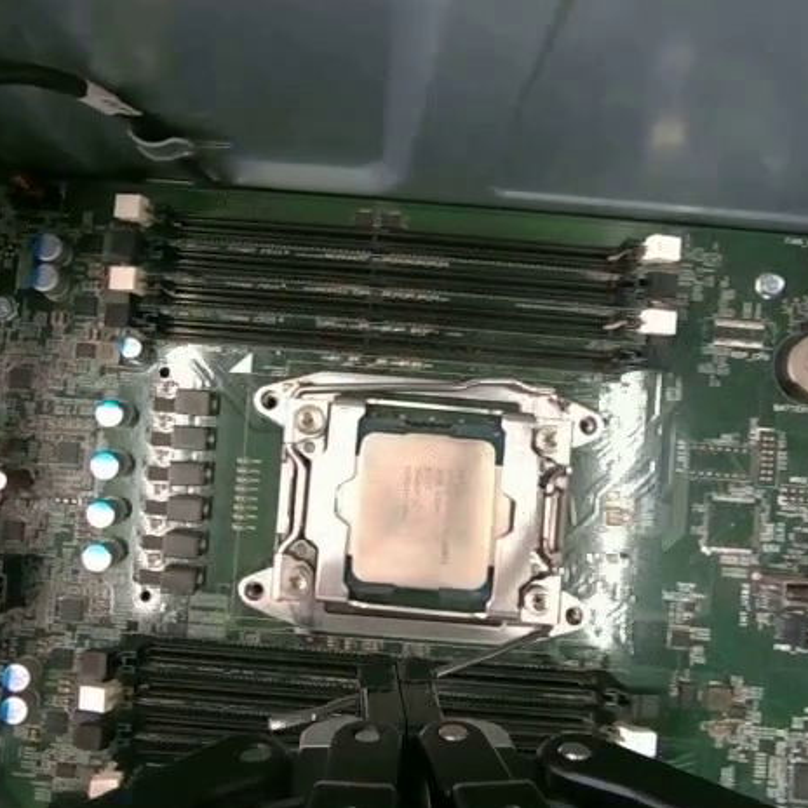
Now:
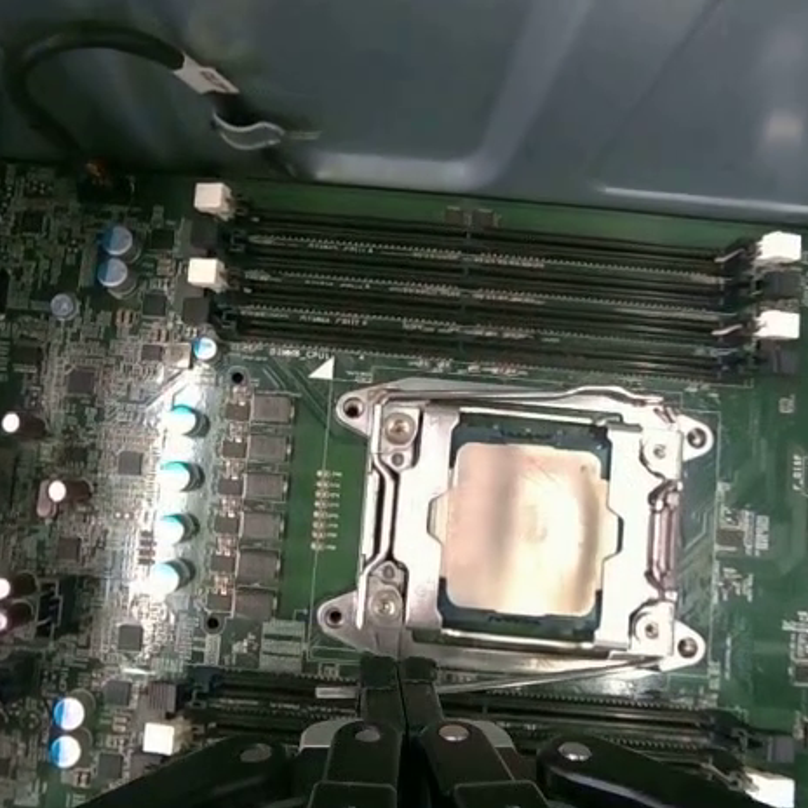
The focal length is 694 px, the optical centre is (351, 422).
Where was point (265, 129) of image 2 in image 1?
[176, 144]
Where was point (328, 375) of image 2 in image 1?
[247, 369]
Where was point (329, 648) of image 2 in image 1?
[250, 618]
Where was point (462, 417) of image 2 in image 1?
[368, 408]
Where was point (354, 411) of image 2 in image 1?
[271, 403]
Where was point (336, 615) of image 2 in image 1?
[256, 588]
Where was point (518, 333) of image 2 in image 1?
[423, 329]
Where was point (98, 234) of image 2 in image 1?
[32, 239]
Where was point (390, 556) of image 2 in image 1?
[303, 535]
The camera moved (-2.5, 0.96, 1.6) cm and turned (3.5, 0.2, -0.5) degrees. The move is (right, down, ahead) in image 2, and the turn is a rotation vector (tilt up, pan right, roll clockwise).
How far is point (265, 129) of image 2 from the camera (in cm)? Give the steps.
Match in image 1: (176, 144)
Lens distortion: small
Corrected for the turn = (176, 144) rotated by (-3.5, -0.2, 0.5) degrees = (180, 190)
Disparity in x = 180 - 265 = -85 px
Pixels from centre = 180 - 351 = -171 px
Depth = (focal length * move right - pixels from centre * move ahead) / disparity = (694 * (-2.5) - (-171) * 1.6) / (-85) = (-1735 - (-273.6)) / (-85) = -1461.4 / (-85) = 17.2 cm
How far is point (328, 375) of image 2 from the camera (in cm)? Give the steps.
Match in image 1: (247, 369)
Lens distortion: small
Corrected for the turn = (247, 369) rotated by (-3.5, -0.2, 0.5) degrees = (245, 411)
Disparity in x = 245 - 328 = -83 px
Pixels from centre = 245 - 351 = -106 px
Depth = (focal length * move right - pixels from centre * move ahead) / disparity = (694 * (-2.5) - (-106) * 1.6) / (-83) = (-1735 - (-169.6)) / (-83) = -1565.4 / (-83) = 18.9 cm
